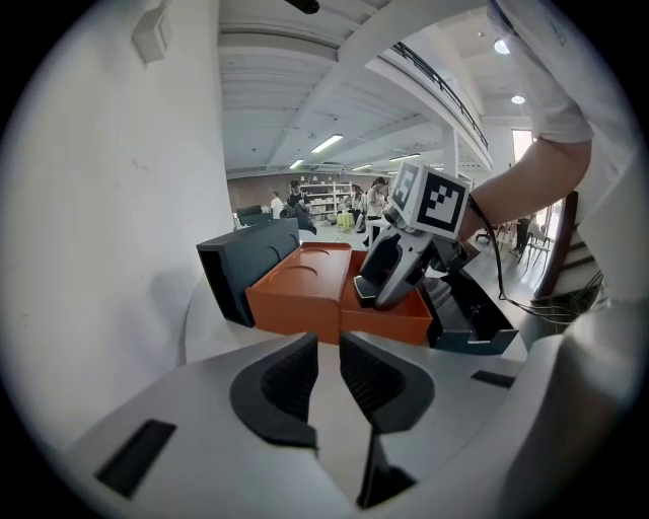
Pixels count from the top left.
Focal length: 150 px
Comparing the spot at (339, 194) with the spot at (350, 397), the object at greater depth is the spot at (339, 194).
Straight-line distance, the spot at (339, 194) to the spot at (350, 397): 506.2 centimeters.
The scene depth at the spot at (413, 135) is 273.6 centimeters.
From where the picture was taken, the spot at (371, 176) is about 456.1 centimeters away.
The straight-line distance between the spot at (413, 135) and the spot at (388, 331) is 445.9 centimeters.
In camera coordinates, the spot at (457, 316) has a depth of 23.0 centimeters.
Relative to the camera, the spot at (406, 283) sits at a depth of 17.8 centimeters.
